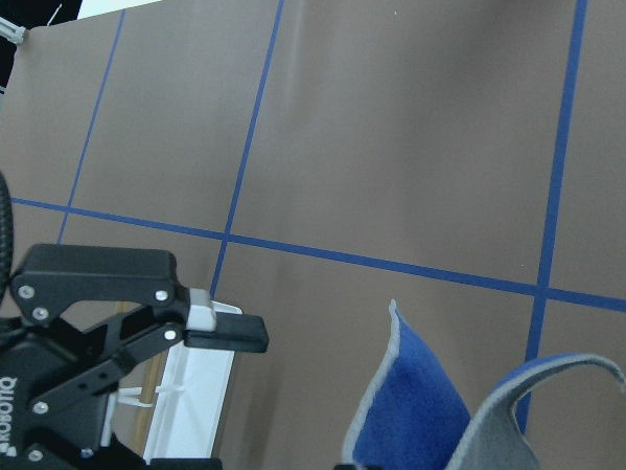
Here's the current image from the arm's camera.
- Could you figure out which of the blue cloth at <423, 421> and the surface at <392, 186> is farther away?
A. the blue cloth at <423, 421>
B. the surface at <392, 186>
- B
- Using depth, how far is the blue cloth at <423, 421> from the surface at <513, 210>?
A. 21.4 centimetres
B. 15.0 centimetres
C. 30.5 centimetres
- C
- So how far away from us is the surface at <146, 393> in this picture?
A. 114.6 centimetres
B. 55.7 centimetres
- B
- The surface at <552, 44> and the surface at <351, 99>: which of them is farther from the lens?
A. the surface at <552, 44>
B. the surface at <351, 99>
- B
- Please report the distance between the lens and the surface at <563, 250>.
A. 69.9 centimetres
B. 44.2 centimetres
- B
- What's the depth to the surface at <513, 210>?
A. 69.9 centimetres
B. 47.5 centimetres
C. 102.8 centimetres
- B
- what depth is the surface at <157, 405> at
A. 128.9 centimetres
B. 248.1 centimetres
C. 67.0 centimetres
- C
